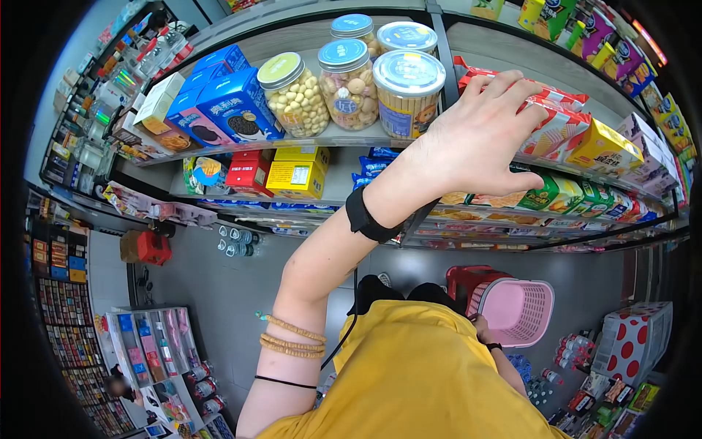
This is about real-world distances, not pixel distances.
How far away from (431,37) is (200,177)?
634 millimetres

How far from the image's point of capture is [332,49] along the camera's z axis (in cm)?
22.0

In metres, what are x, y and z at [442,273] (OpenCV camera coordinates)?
(0.593, 0.445, 1.617)

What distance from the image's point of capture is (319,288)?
277mm

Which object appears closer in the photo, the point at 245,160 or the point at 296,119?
the point at 296,119

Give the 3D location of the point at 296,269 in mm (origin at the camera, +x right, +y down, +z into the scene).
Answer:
(-89, 71, 278)

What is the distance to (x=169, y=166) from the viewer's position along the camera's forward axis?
2.014 feet

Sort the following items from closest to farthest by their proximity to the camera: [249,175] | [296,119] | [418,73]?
[418,73], [296,119], [249,175]

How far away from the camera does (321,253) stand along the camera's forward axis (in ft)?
0.837

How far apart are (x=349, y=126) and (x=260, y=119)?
0.456 ft

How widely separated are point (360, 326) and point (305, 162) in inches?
16.15

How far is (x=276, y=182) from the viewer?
0.462m

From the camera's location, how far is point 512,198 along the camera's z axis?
407 mm

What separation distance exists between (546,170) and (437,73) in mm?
382

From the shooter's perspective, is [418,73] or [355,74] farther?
[355,74]

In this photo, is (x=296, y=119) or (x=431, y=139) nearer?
(x=431, y=139)

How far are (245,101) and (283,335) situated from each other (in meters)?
0.316

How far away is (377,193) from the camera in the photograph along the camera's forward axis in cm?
21.1

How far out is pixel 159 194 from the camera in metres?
0.633

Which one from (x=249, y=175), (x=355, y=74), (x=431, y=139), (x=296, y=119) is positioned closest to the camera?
(x=431, y=139)

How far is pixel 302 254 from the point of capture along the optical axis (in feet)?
0.899

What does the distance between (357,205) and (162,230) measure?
2.382 meters

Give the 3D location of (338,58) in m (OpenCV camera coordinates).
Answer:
(-0.031, -0.182, 0.215)
